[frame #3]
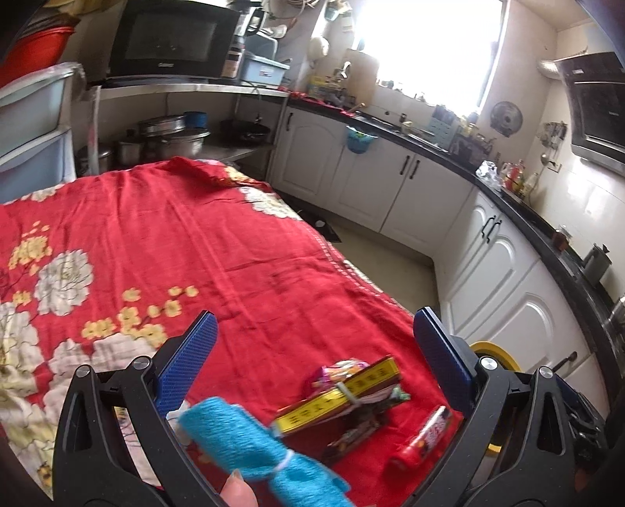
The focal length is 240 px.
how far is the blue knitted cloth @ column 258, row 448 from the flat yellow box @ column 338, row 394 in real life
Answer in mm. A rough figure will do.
86 millimeters
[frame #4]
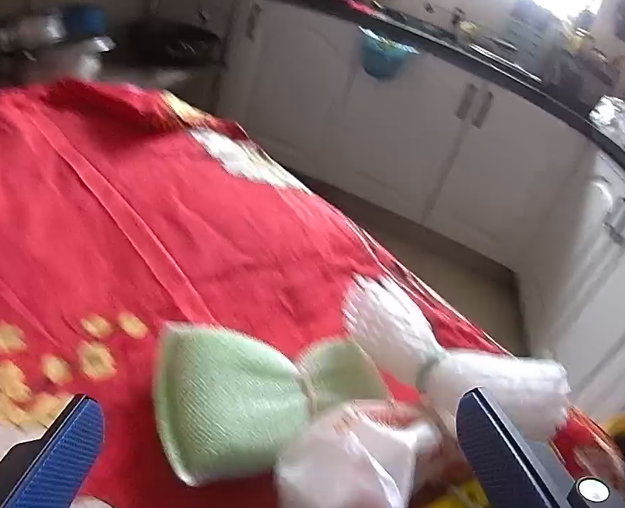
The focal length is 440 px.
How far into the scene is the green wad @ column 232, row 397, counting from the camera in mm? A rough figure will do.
192 millimeters
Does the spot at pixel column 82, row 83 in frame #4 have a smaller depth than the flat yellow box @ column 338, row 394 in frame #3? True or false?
false
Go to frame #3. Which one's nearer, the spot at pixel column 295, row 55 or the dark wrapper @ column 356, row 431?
the dark wrapper @ column 356, row 431
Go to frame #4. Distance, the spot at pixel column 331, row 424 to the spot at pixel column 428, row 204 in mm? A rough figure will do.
1442 millimeters
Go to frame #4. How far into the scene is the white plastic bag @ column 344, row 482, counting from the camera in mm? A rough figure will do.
145 millimeters
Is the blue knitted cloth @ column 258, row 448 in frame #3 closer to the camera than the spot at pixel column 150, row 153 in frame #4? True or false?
true
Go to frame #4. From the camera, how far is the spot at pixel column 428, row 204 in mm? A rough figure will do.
1531 millimeters
